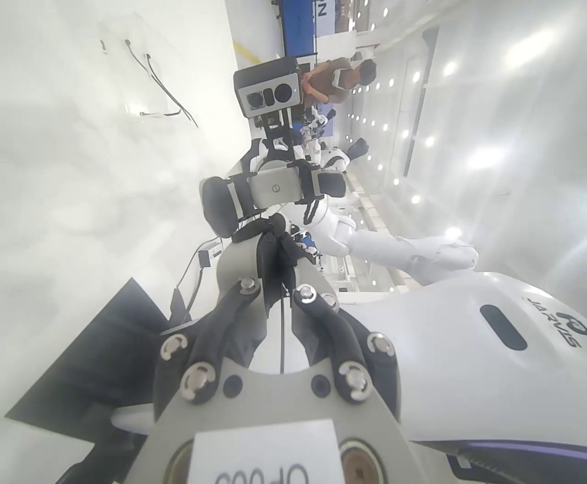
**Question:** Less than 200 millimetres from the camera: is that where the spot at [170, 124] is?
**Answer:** No

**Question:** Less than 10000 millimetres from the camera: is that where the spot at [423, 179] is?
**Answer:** Yes

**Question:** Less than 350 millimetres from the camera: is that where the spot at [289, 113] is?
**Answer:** Yes

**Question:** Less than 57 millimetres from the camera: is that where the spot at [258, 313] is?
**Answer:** No

